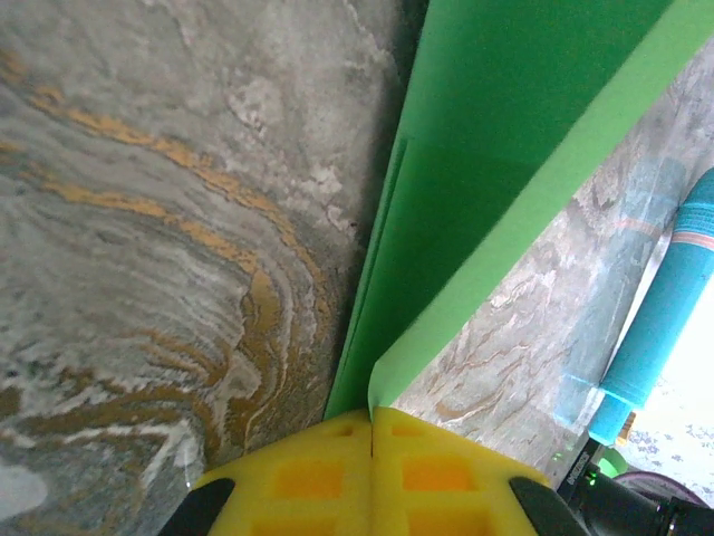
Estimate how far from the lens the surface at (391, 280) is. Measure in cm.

7.7 centimetres.

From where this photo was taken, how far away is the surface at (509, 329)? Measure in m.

0.144 metres.

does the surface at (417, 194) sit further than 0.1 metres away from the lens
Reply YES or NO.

NO.

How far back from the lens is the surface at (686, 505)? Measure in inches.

14.3 inches.

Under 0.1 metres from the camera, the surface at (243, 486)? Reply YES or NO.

YES.

